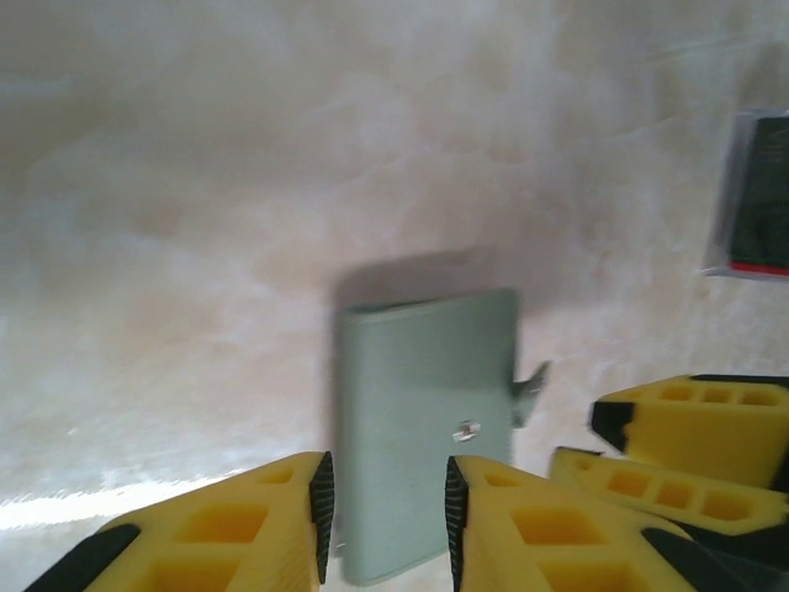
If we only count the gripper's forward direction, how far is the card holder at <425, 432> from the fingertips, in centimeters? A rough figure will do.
7
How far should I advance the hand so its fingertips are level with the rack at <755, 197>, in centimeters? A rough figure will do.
23
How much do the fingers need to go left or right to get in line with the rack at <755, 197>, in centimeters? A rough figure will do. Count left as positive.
-23
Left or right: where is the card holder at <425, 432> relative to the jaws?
right
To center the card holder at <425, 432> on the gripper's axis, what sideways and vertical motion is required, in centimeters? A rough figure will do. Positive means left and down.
(-1, 5)
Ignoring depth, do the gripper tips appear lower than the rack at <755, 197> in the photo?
yes
